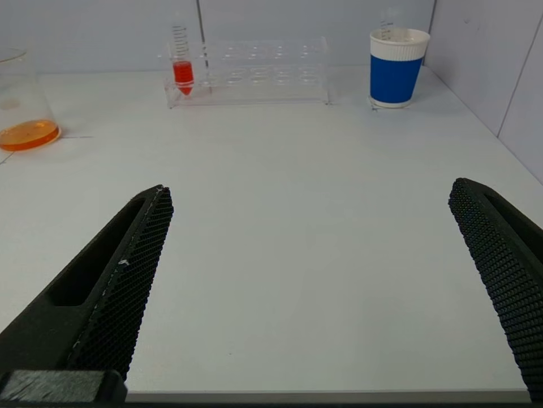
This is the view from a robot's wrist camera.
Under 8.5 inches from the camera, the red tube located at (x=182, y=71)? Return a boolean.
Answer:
False
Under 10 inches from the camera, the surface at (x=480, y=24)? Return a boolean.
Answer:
False
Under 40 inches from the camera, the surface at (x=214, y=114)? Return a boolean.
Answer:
True
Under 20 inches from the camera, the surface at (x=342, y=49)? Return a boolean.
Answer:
False
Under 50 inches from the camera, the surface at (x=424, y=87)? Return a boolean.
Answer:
True
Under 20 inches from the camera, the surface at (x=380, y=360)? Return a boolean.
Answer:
True
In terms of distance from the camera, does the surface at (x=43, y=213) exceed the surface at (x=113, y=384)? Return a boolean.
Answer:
True
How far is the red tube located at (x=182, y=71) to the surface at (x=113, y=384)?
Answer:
21 inches.
